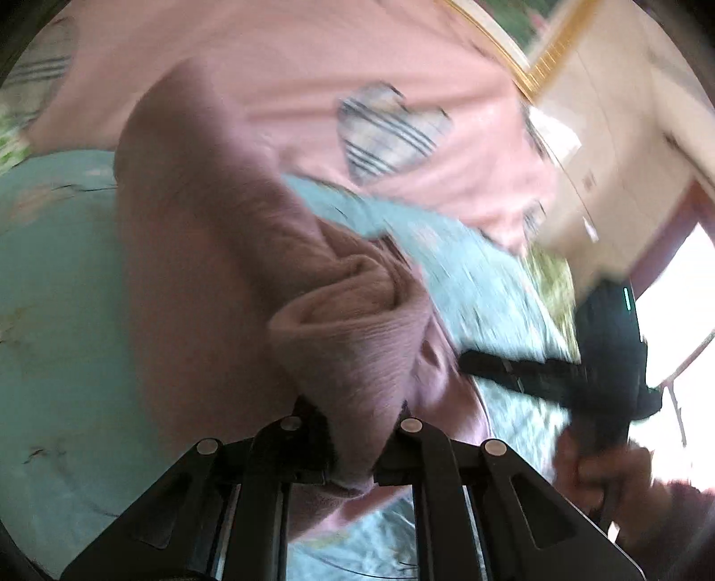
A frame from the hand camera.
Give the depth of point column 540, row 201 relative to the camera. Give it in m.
0.648 m
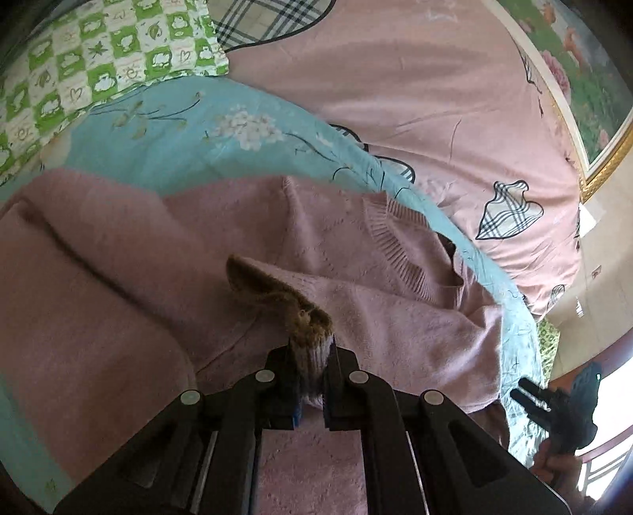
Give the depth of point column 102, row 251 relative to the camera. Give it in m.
0.119 m
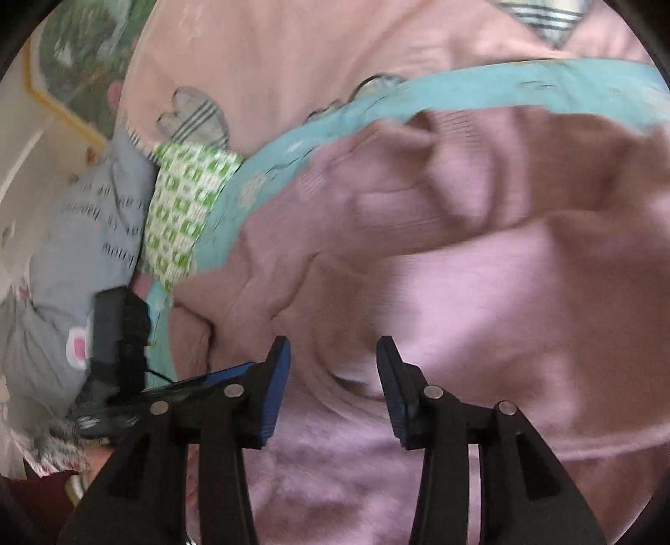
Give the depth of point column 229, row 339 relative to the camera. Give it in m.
0.268 m
